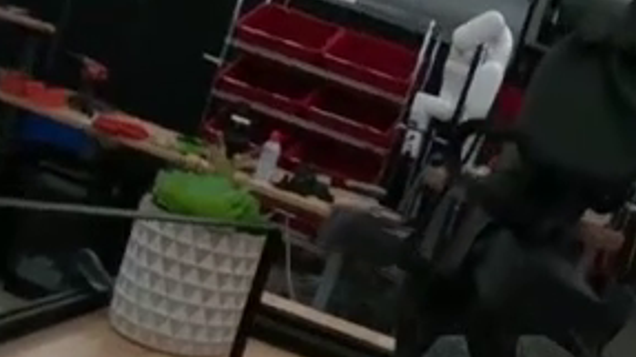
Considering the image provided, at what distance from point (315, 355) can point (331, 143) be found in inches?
121.96

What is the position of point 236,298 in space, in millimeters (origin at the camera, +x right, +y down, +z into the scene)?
(-75, 114, 694)

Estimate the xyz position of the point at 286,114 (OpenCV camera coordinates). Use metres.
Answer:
(-0.145, -0.329, 3.913)

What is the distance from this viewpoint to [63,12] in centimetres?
456.9

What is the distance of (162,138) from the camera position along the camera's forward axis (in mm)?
3320

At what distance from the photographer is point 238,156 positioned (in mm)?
3444

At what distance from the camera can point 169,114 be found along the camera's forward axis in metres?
4.455

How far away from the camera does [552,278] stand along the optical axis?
0.324 meters

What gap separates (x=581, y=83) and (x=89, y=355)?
1.582 ft

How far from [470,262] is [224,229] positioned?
350mm

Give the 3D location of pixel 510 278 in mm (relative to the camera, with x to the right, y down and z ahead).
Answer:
(93, 48, 334)

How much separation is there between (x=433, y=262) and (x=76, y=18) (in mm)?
4533

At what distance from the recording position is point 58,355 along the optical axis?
61.1 cm

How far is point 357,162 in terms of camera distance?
12.530 ft

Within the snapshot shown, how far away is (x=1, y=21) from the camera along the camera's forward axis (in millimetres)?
3979

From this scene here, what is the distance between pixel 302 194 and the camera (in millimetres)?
3142

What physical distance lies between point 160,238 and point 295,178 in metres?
2.594
